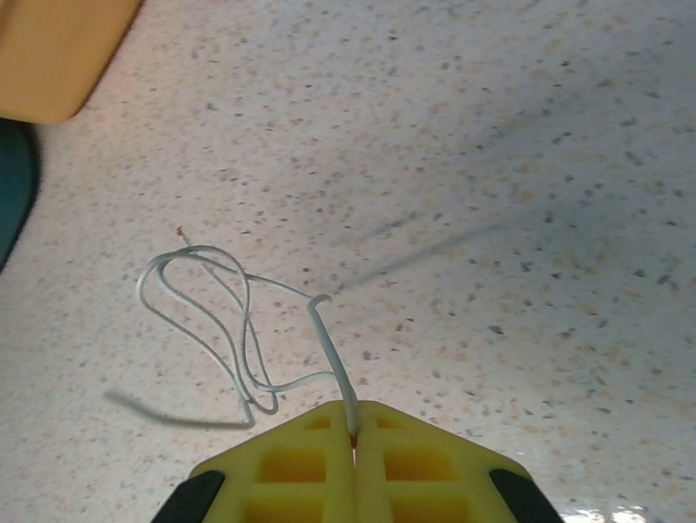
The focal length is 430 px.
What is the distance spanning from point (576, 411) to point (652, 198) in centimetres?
6.6

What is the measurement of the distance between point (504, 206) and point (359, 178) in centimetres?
5.7

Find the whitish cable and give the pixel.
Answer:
[211,316]

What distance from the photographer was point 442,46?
0.499 ft

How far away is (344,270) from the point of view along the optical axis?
171 mm

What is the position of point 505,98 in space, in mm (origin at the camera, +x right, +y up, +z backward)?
(52, 54, -141)

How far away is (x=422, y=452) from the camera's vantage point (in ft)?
0.23

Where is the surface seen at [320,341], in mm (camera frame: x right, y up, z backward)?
(-11, -31, -165)

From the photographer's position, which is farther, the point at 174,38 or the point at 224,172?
the point at 174,38

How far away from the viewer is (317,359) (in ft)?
0.58

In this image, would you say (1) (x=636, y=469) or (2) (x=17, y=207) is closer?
(1) (x=636, y=469)

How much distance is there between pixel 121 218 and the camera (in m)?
0.25

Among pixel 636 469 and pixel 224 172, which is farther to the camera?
pixel 224 172

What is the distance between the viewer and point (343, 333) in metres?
0.17

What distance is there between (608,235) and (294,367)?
0.13 m

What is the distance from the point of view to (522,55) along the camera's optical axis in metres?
0.14

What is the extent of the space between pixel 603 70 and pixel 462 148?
0.152ft

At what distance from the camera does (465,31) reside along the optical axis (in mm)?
148
